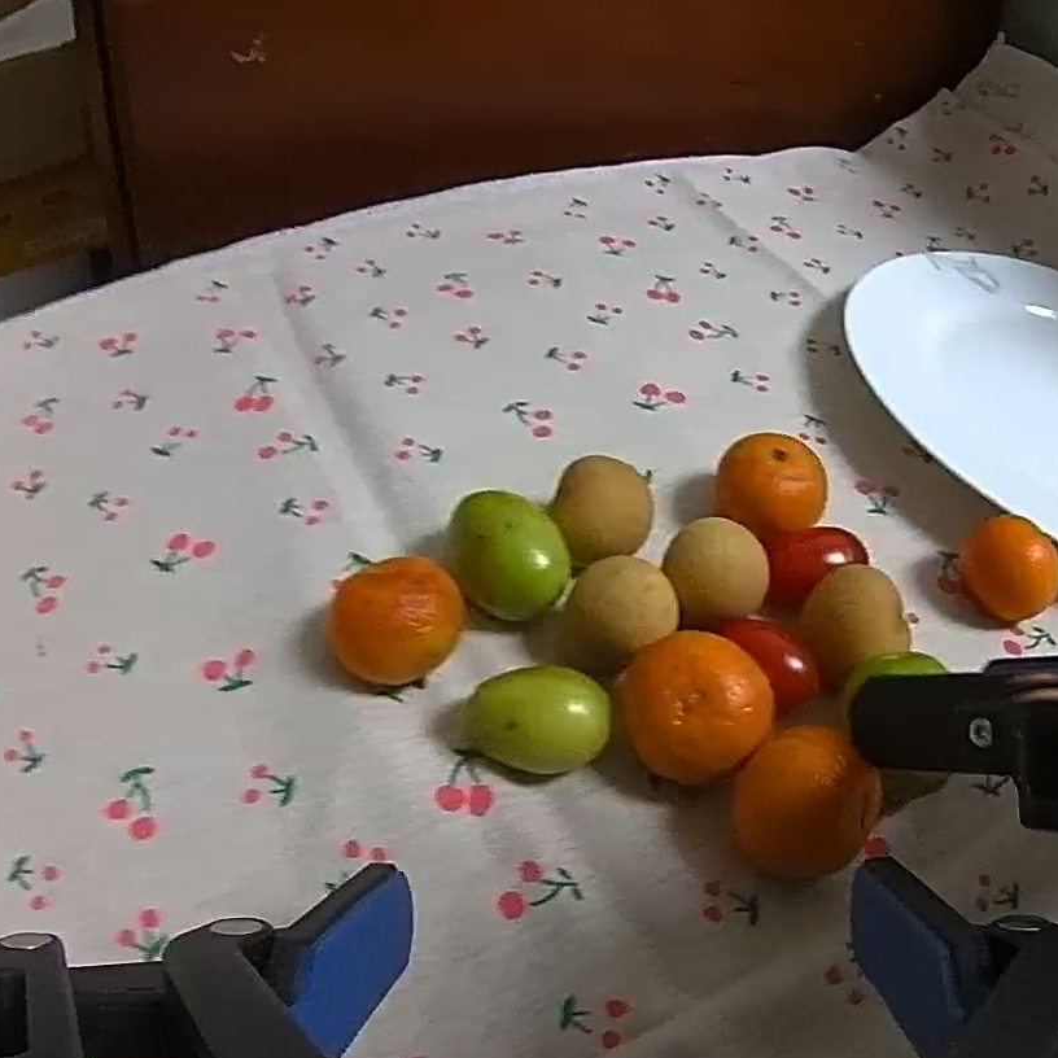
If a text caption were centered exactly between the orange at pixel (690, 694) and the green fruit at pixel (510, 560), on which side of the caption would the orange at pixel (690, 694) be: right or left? Right.
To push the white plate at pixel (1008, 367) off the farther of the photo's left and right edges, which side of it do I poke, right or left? Right.
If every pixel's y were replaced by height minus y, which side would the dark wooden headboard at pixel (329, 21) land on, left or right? Left.
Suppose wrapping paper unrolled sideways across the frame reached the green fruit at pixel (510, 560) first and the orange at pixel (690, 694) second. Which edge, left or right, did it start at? Left.
